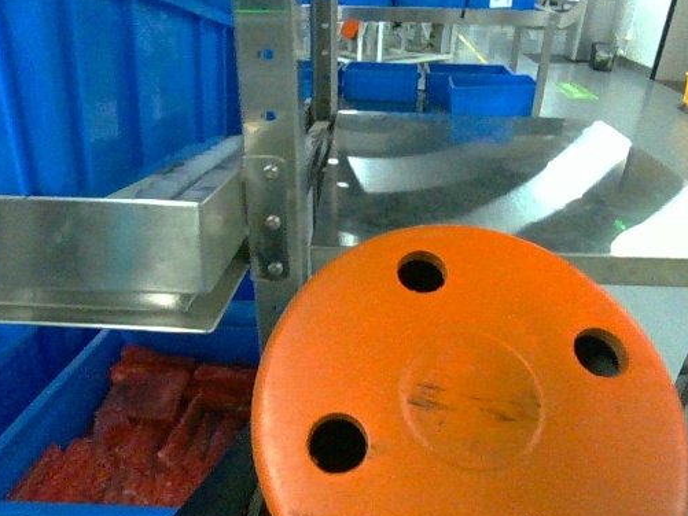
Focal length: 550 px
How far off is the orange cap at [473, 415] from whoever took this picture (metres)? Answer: 0.076
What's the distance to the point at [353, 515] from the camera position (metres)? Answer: 0.068
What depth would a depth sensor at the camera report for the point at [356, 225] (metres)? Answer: 0.681
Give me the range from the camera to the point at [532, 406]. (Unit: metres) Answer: 0.076
